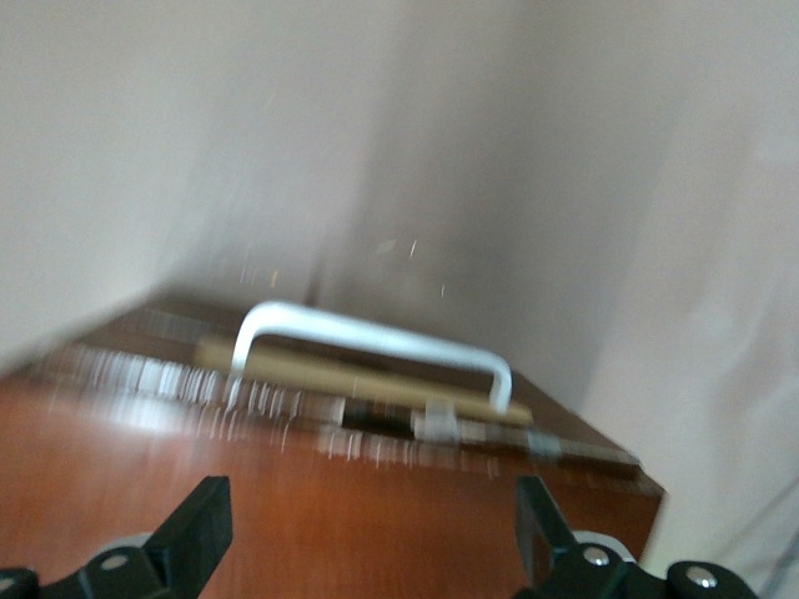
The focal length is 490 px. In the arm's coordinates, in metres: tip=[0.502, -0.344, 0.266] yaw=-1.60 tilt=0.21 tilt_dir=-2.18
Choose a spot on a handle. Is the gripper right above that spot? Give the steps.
Handle: pixel (284, 318)
Spot straight below the gripper: (350, 377)
Error right in the image: about -0.035 m
Error up in the image: about 0.033 m
Image right, in the arm's axes = (cos(yaw), sin(yaw)) = (cos(-1.60), sin(-1.60)) = (-0.029, -1.000)
Image up, in the arm's axes = (-sin(yaw), cos(yaw)) = (1.000, -0.029)
Move = error right * image right + error up * image up = -0.035 * (-0.029, -1.000) + 0.033 * (1.000, -0.029) = (0.034, 0.034) m
New position = tip + move = (0.502, -0.344) + (0.034, 0.034) = (0.536, -0.310) m
Length of the move = sqrt(0.034^2 + 0.034^2) = 0.048 m
Lined up (within 0.02 m)? 0.048 >= 0.02, so no
